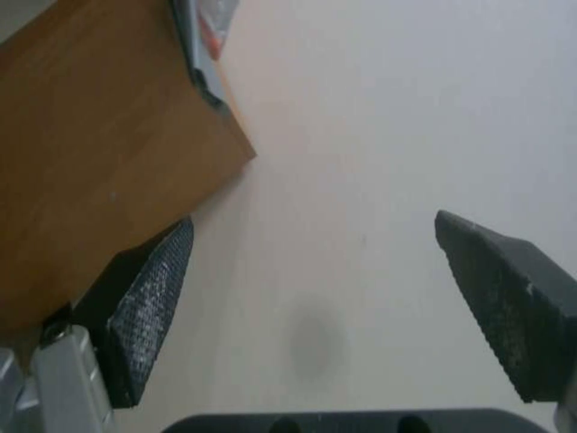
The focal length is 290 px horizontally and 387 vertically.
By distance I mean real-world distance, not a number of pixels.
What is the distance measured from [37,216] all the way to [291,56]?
1.296 feet

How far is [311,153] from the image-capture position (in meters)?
0.483

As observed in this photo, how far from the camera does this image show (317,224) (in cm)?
47.0

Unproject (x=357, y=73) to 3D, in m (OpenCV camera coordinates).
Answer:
(0.116, -0.177, 0.482)

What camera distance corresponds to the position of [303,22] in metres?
0.507

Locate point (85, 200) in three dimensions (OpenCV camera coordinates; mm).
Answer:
(-232, -13, 332)

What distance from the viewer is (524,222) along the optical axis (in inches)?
15.95

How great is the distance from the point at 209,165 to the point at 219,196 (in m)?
0.078

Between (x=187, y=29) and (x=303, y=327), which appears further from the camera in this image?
(x=303, y=327)

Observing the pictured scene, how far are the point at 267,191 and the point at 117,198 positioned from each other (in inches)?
8.64

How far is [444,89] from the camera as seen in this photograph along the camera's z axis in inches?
17.57

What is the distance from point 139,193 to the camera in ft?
1.257

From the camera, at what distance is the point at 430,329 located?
41.6 centimetres

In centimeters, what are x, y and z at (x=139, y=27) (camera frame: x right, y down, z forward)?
(-11.1, -10.5, 21.6)

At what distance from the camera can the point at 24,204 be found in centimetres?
28.4

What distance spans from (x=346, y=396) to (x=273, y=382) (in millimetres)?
114

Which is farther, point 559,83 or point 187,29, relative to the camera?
point 559,83

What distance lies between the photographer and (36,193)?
282mm

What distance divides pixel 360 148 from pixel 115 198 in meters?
0.355

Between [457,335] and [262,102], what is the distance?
407mm
